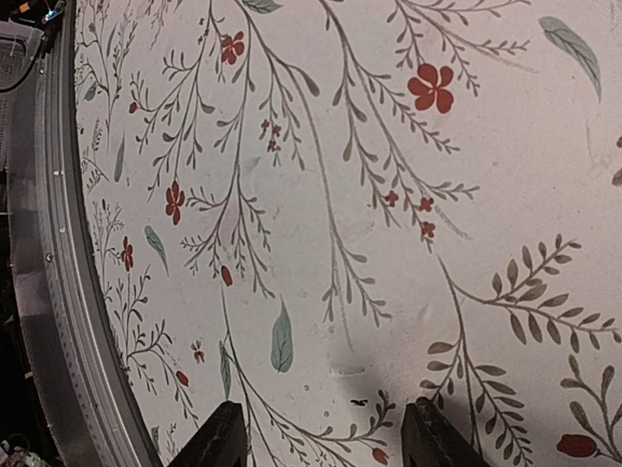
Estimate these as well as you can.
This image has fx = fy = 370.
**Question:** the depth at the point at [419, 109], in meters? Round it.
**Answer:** Close to 0.09 meters.

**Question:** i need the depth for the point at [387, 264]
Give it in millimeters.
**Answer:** I'd say 99 millimeters.

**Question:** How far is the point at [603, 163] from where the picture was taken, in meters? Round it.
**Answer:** I'd estimate 0.06 meters.

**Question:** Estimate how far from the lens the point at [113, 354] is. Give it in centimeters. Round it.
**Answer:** Somewhere near 24 centimeters.

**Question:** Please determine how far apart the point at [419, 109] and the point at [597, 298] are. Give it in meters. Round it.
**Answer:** Around 0.07 meters.

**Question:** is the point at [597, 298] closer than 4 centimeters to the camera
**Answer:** No

